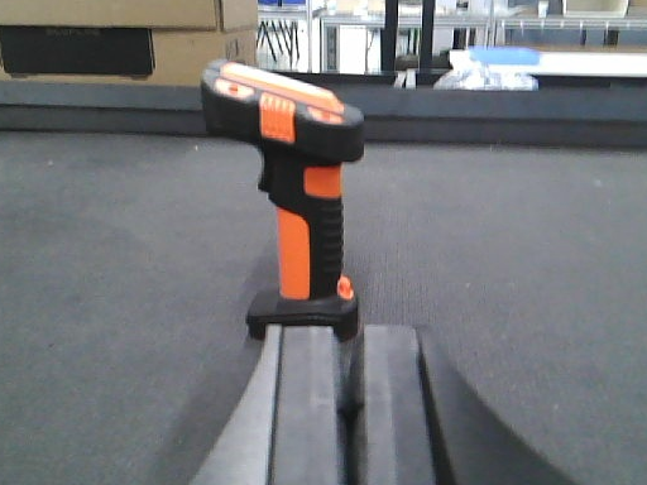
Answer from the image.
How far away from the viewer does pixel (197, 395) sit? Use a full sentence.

The range from the camera to pixel (197, 395) is 39.1 centimeters.

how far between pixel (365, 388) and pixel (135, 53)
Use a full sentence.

Measured point to point, pixel (365, 388) and pixel (135, 53) are 99.7 centimeters apart.

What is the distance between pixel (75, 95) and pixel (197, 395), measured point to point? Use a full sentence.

Measured in 3D, the distance from pixel (75, 95) to pixel (197, 395) is 75.8 centimeters.

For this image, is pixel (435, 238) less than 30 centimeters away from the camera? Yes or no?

no

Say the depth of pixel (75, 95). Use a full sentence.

The depth of pixel (75, 95) is 99.7 centimeters.

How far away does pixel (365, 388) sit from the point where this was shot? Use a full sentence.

Pixel (365, 388) sits 10.5 centimeters from the camera.

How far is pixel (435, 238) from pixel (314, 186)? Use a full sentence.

As the crow flies, pixel (435, 238) to pixel (314, 186) is 23.5 centimeters.

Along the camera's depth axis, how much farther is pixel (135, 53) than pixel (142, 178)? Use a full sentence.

Pixel (135, 53) sits deeper in the scene than pixel (142, 178), by 20.2 centimeters.

